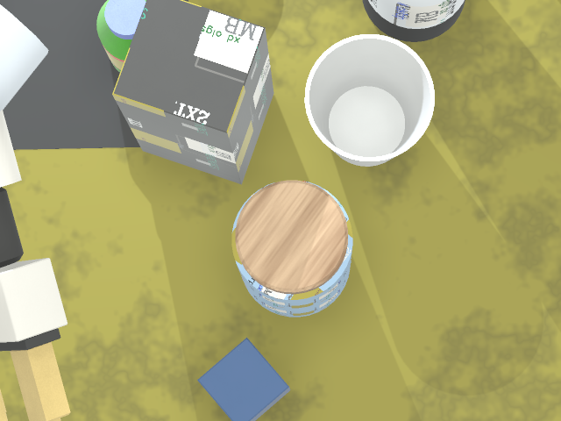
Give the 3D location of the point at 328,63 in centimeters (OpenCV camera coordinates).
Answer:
(3.2, -10.0, 130.4)

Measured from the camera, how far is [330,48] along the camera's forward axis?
1290 mm

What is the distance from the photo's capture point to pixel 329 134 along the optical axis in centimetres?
136.6

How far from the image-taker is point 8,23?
1.003 m

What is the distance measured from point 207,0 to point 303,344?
26.0 centimetres

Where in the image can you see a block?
(244, 383)

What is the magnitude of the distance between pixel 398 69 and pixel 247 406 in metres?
0.254

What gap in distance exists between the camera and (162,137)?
1284 millimetres

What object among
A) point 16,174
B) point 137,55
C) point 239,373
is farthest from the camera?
point 239,373

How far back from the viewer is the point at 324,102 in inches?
53.10

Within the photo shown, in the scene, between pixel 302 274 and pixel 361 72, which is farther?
pixel 361 72

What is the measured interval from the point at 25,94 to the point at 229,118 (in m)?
0.261

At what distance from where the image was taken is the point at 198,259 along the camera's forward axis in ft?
4.490

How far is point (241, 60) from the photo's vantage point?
46.62 inches

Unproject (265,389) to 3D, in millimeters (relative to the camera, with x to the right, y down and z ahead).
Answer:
(-10, 122, 1309)

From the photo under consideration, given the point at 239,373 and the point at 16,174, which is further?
the point at 239,373

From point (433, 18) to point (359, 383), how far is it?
0.856ft

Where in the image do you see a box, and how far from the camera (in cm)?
[196,87], 118.2 cm

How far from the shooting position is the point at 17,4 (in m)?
1.399
